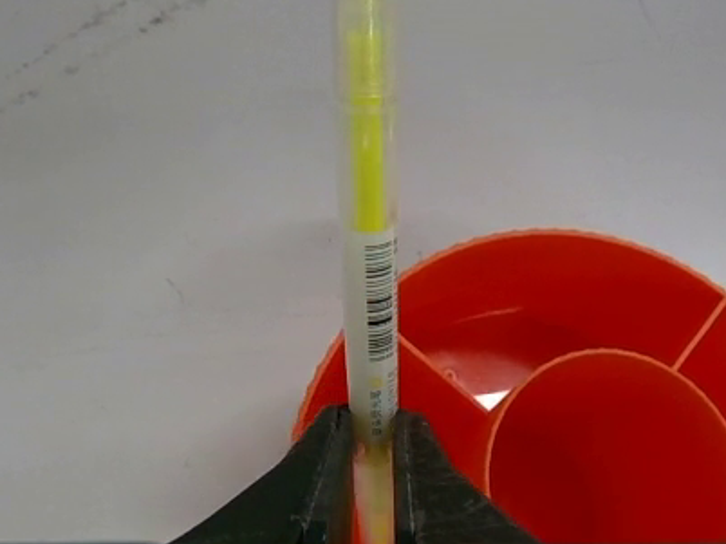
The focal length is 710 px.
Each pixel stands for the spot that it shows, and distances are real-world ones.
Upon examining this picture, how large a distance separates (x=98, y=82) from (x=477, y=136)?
0.168 m

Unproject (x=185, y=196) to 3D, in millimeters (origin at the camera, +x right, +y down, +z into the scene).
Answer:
(-74, -31, 304)

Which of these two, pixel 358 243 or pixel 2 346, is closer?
pixel 358 243

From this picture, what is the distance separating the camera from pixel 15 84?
12.63 inches

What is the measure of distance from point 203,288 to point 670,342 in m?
0.177

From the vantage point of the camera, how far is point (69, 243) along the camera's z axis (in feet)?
0.959

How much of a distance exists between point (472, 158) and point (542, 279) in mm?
124

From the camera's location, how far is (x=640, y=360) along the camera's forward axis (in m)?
0.159

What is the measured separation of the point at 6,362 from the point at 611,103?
0.931ft

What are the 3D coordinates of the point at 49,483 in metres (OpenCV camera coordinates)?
(-0.113, 0.076, 0.254)

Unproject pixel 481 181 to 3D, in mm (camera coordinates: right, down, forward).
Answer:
(53, -39, 316)

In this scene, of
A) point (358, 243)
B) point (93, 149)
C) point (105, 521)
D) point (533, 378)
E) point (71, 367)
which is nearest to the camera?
point (358, 243)

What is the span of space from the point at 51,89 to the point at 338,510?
0.284 m

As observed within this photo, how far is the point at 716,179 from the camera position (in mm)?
323

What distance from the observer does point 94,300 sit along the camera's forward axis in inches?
11.14

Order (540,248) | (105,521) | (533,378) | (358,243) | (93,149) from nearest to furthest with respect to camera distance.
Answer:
(358,243)
(533,378)
(540,248)
(105,521)
(93,149)

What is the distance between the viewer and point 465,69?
339mm

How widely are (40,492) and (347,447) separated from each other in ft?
0.597

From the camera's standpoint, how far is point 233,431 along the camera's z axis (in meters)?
0.266

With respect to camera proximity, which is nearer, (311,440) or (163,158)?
(311,440)

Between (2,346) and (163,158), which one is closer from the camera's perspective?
(2,346)

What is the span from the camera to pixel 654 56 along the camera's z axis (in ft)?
1.146

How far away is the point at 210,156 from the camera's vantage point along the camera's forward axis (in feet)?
1.025
